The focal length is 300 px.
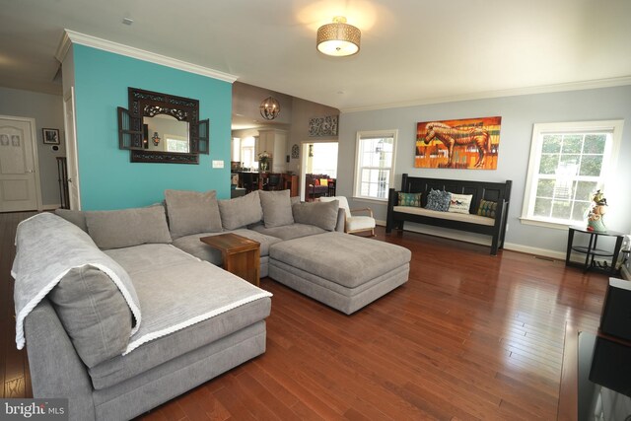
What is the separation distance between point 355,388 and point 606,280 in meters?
4.02

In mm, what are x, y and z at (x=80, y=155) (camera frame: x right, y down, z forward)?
(-2795, -656, 3594)

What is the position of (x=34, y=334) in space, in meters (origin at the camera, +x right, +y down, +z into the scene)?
(-1.11, 0.49, 1.19)

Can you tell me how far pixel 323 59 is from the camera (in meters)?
3.87

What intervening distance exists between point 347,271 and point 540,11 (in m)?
2.67

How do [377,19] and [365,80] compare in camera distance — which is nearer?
[377,19]

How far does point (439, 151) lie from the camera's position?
5695 millimetres

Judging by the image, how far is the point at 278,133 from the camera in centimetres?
937

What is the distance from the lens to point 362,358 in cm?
207

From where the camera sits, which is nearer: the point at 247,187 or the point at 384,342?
the point at 384,342

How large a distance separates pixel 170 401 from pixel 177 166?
3.50m

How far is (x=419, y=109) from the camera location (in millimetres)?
5914

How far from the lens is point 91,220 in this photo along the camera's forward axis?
2.71 metres

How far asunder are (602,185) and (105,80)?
264 inches

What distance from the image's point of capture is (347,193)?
727cm

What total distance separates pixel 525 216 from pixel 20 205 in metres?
9.96

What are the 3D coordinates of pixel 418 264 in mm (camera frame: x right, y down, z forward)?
(1415, 745, 4152)

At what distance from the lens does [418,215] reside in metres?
5.52

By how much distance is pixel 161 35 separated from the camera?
3359 millimetres

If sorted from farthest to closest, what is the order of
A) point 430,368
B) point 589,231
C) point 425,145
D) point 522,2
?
point 425,145 > point 589,231 > point 522,2 > point 430,368

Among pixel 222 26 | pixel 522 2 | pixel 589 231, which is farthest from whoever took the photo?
pixel 589 231

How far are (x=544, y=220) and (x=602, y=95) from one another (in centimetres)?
188

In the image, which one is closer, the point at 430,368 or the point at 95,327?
the point at 95,327
